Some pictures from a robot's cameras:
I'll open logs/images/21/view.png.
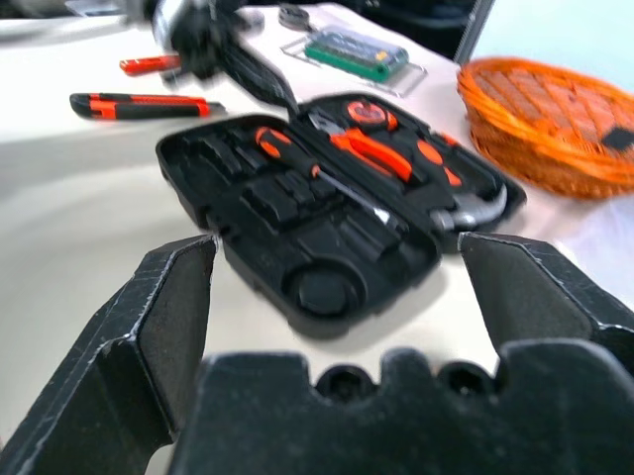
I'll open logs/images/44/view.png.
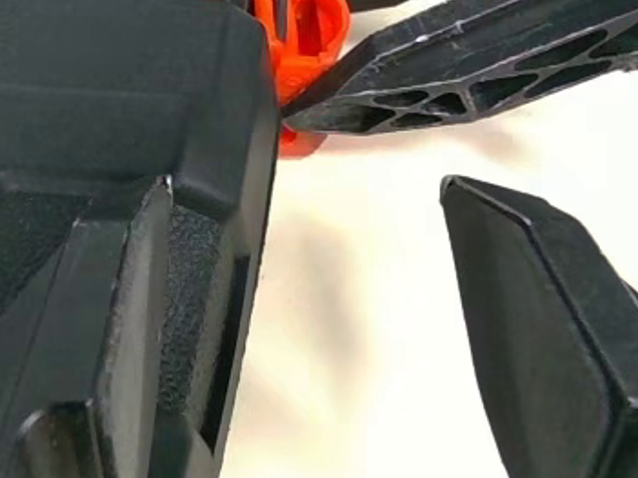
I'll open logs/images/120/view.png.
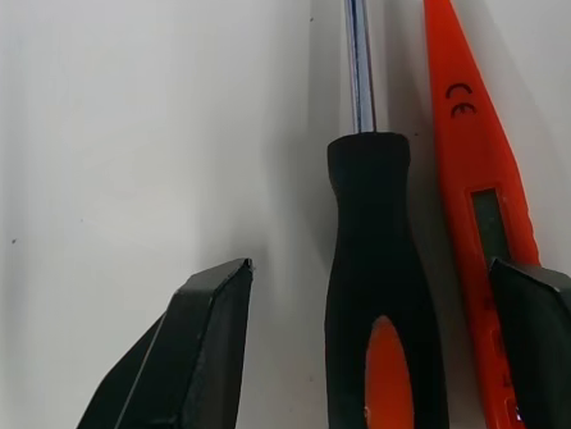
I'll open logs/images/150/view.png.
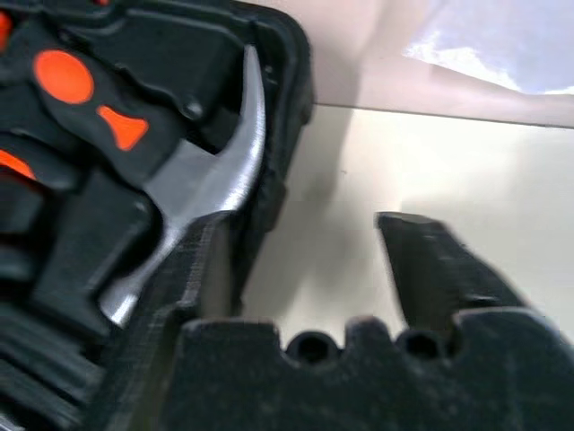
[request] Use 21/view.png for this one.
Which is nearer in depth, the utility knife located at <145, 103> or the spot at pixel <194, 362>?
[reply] The spot at pixel <194, 362>.
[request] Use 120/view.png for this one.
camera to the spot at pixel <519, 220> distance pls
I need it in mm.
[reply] About 98mm from the camera.
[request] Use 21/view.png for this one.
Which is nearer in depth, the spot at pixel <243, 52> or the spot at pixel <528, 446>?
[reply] That would be the spot at pixel <528, 446>.
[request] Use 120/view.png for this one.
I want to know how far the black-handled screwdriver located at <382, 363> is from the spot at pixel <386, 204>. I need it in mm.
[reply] It comes to 31mm.
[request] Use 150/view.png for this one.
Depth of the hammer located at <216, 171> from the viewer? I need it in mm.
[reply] It's about 119mm away.
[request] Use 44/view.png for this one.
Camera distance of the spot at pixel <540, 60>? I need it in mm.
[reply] It's roughly 125mm from the lens.
